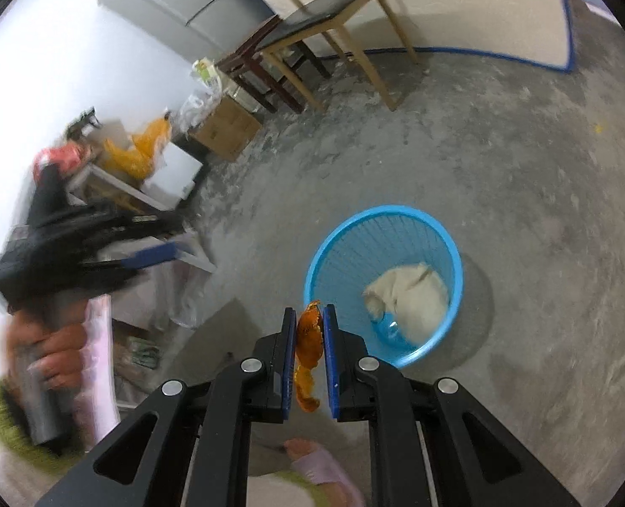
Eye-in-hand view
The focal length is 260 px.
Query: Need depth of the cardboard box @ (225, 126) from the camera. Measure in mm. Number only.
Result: 1190
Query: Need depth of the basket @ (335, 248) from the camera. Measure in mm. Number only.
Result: 445
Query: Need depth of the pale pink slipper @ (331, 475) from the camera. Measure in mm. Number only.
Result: 418
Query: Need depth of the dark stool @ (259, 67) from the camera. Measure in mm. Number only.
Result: 881
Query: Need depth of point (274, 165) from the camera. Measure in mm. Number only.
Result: 1052
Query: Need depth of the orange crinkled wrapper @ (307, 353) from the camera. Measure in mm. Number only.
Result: 114
